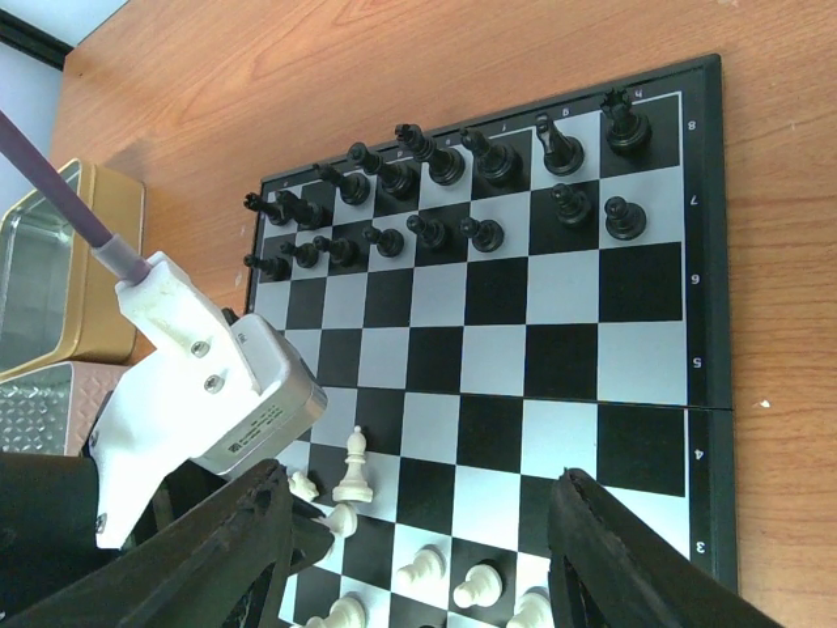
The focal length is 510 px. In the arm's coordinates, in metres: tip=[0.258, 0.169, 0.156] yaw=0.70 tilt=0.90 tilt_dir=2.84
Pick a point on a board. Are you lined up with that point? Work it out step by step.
Board: pixel (568, 347)
Where the gripper would land if lowered vertically: (612, 458)
Error right in the image ≈ -0.014 m
Error up in the image ≈ 0.045 m
Image right, in the arm's axes = (cos(yaw), sin(yaw)) = (cos(0.70), sin(0.70)) = (0.765, 0.644)
Image up, in the arm's axes = (-sin(yaw), cos(yaw)) = (-0.644, 0.765)
Move = error right * image right + error up * image up = -0.014 * (0.765, 0.644) + 0.045 * (-0.644, 0.765) = (-0.040, 0.025) m
Goal = tip + move = (0.258, 0.169) + (-0.040, 0.025) = (0.218, 0.194) m
Distance to move = sqrt((-0.040)^2 + 0.025^2) = 0.047 m
Lined up (within 0.02 m)? 0.047 >= 0.02, so no
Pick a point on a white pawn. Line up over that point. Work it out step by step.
White pawn: pixel (480, 589)
Where the gripper would land if lowered vertically: (612, 458)
Error right in the image ≈ -0.054 m
Error up in the image ≈ -0.052 m
Image right, in the arm's axes = (cos(yaw), sin(yaw)) = (cos(0.70), sin(0.70)) = (0.765, 0.644)
Image up, in the arm's axes = (-sin(yaw), cos(yaw)) = (-0.644, 0.765)
Move = error right * image right + error up * image up = -0.054 * (0.765, 0.644) + (-0.052) * (-0.644, 0.765) = (-0.008, -0.075) m
Goal = tip + move = (0.258, 0.169) + (-0.008, -0.075) = (0.250, 0.094) m
Distance to move = sqrt((-0.008)^2 + (-0.075)^2) = 0.075 m
Lined up already (within 0.02 m)? 0.075 >= 0.02, so no
